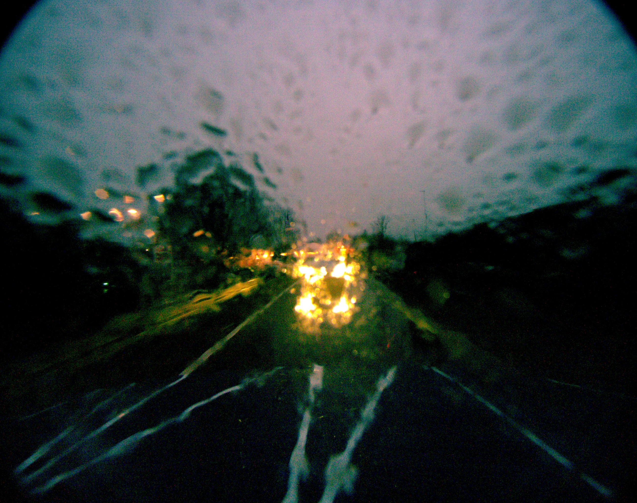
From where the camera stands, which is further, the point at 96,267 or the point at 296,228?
the point at 296,228

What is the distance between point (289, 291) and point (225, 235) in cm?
379

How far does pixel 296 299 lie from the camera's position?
812cm

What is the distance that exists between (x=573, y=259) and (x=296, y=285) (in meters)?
11.7

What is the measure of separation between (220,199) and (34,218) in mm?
6551

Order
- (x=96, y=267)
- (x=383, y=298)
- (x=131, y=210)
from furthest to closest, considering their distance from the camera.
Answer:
(x=131, y=210) > (x=383, y=298) > (x=96, y=267)

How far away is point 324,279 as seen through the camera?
9.59m

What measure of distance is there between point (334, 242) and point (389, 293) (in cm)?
3878

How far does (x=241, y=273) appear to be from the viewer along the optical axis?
33.4 metres

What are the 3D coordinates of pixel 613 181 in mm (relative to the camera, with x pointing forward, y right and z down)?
(35115, 46076, -11307)

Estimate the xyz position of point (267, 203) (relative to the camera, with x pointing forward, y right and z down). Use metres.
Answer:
(12.57, -2.96, -2.85)

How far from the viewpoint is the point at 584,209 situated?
9.68 m

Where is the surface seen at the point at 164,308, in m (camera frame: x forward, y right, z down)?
(16.43, -11.41, 3.98)

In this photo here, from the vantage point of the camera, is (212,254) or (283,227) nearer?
(212,254)

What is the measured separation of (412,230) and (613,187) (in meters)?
30.6

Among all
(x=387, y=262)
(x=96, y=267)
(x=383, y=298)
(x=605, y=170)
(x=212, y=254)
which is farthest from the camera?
(x=605, y=170)

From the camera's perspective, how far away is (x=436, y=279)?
6462 mm

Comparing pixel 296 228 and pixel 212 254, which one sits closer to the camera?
pixel 212 254

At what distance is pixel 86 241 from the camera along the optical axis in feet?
11.3

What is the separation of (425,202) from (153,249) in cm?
2825

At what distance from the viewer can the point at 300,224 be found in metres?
22.9

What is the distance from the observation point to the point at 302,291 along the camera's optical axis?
950 centimetres

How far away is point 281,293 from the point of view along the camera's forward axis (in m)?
9.38
